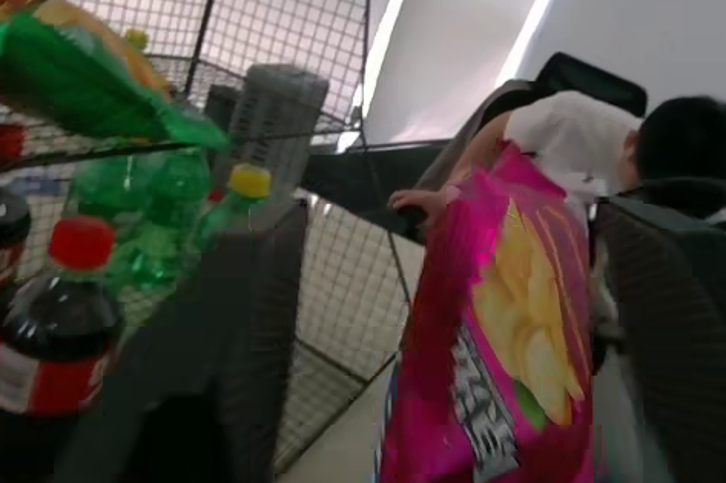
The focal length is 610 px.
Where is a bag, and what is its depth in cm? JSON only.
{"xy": [487, 431], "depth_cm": 9.8}
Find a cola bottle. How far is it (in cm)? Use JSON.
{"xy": [54, 339], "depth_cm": 29.2}
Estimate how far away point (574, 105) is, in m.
1.29
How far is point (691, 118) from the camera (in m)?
1.01
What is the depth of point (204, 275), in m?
0.07
